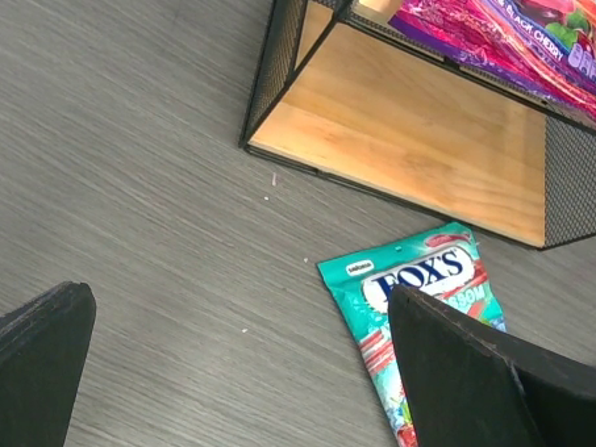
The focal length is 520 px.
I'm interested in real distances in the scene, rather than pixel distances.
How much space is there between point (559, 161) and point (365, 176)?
21.8 cm

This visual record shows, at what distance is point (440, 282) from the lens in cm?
39.9

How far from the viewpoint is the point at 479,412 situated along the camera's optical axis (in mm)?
96

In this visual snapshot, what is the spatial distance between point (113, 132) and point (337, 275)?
7.59 inches

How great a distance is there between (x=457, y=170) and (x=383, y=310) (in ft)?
0.505

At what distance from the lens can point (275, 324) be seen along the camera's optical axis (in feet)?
1.203

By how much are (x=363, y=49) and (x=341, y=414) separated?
0.982 feet

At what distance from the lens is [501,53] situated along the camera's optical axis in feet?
0.833

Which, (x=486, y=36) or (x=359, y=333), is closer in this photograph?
(x=486, y=36)

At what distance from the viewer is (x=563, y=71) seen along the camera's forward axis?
264 mm

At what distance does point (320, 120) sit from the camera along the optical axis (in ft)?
1.351

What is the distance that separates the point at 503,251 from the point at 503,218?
0.032m

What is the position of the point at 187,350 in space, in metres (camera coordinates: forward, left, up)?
(0.336, 0.073, -0.084)

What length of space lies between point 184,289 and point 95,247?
6.6 centimetres

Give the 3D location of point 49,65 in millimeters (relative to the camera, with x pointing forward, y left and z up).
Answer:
(349, 175, 112)

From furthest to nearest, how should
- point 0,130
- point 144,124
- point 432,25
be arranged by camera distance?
point 144,124
point 0,130
point 432,25

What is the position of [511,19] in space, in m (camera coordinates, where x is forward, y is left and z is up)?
(0.251, -0.099, 0.096)

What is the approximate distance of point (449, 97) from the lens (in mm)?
478

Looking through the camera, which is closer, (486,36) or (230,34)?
(486,36)

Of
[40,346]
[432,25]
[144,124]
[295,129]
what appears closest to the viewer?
[40,346]

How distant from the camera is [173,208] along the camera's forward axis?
35.8 cm

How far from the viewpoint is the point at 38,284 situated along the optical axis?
12.15 inches

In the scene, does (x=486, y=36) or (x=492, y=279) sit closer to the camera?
(x=486, y=36)
